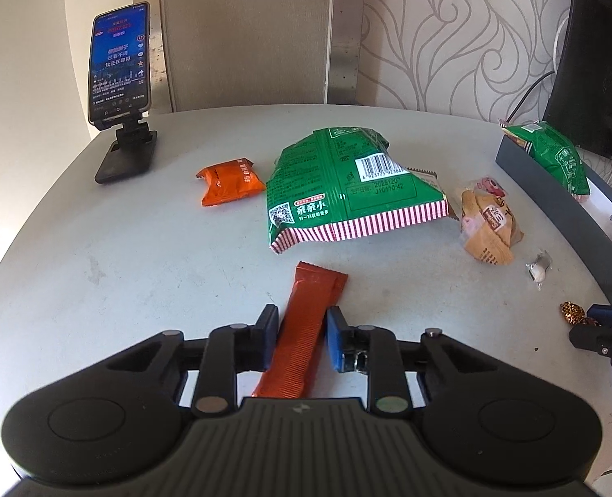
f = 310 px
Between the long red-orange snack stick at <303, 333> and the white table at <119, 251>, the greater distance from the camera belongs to the white table.
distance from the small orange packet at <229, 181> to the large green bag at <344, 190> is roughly 10.6 cm
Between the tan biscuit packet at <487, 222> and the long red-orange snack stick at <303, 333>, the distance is 15.0 cm.
